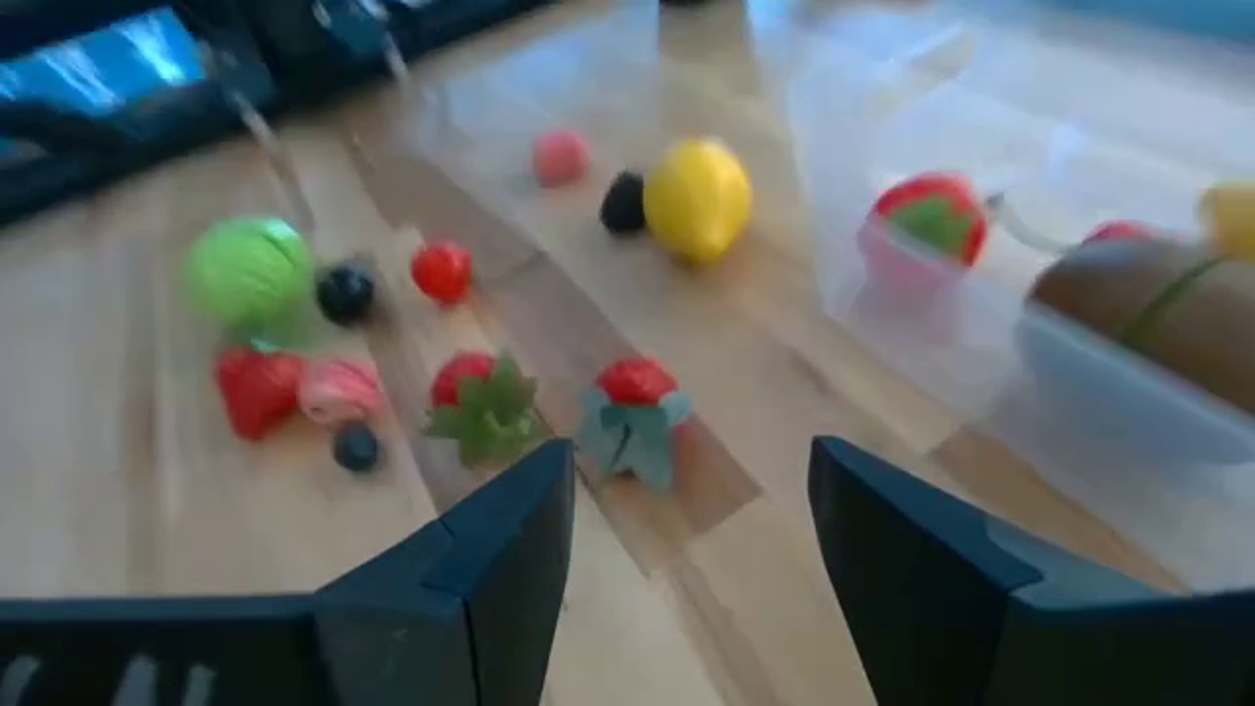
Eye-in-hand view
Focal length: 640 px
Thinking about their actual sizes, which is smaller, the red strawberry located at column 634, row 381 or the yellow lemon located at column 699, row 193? the red strawberry
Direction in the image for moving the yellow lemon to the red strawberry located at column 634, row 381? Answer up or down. down
